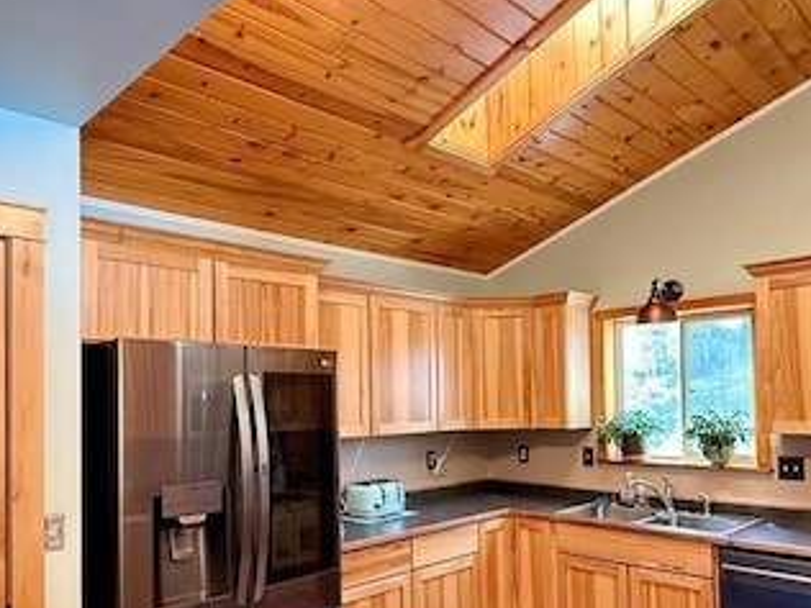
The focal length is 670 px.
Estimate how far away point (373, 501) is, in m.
3.619
